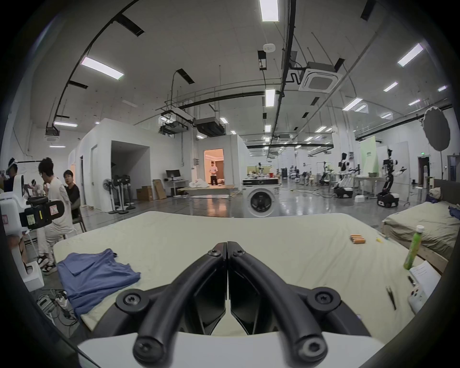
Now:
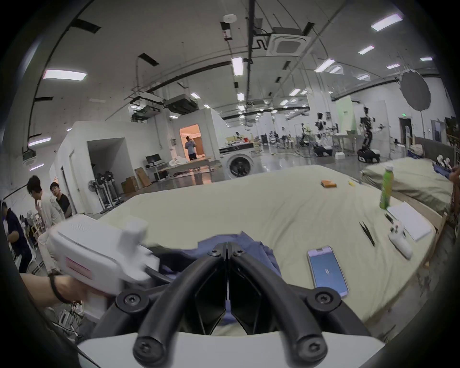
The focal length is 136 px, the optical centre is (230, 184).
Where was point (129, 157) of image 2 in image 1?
[150, 166]
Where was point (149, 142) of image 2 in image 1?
[172, 157]
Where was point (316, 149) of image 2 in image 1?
[337, 190]
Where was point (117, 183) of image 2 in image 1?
[132, 188]
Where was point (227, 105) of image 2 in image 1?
[253, 134]
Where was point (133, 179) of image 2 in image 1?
[149, 189]
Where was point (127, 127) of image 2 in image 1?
[153, 137]
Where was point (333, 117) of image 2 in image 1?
[355, 157]
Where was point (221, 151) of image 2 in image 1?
[244, 182]
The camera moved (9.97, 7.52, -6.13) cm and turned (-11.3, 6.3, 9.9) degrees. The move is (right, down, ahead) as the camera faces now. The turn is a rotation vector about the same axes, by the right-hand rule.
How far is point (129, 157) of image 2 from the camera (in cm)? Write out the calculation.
Match in image 1: (150, 166)
Lens distortion: too large to triangulate
Depth by eye ≈ 467.4 cm
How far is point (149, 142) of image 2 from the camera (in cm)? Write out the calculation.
Match in image 1: (172, 157)
Lens distortion: too large to triangulate
Depth by eye ≈ 587.4 cm
